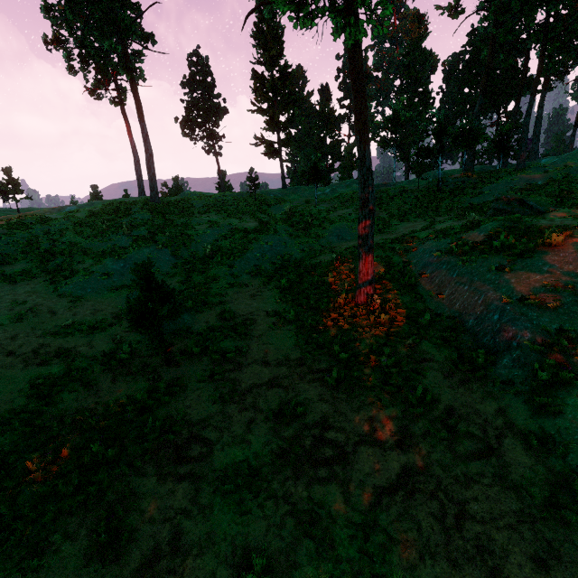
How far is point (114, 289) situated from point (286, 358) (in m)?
11.2

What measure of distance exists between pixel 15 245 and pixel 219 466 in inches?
972

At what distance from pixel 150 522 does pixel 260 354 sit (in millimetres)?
5347

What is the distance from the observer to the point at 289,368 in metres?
9.20

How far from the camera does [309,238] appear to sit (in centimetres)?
2030

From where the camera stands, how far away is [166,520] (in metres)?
5.32

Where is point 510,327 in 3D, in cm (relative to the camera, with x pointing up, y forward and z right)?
(-107, 807, 619)

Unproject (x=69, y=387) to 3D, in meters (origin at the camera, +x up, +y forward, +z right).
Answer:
(-2.99, 8.73, -6.61)

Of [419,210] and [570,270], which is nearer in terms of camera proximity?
[570,270]

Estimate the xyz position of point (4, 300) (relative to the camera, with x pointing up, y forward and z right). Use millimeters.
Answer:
(-553, 14156, -13913)

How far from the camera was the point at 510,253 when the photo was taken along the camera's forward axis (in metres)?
9.99

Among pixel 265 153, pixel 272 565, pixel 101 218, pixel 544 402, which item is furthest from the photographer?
pixel 265 153

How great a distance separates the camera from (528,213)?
16.1 metres

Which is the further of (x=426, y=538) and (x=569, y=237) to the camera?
(x=569, y=237)

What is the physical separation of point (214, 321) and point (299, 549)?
9033 mm

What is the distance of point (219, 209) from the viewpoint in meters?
30.9

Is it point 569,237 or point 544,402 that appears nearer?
point 544,402

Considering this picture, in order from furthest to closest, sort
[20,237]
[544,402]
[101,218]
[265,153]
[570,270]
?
[265,153] → [101,218] → [20,237] → [570,270] → [544,402]

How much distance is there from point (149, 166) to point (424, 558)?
33.6m

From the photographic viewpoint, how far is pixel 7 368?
30.8 ft

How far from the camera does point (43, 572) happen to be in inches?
181

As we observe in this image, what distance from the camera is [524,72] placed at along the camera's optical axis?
115 ft

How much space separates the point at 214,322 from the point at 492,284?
10458 millimetres
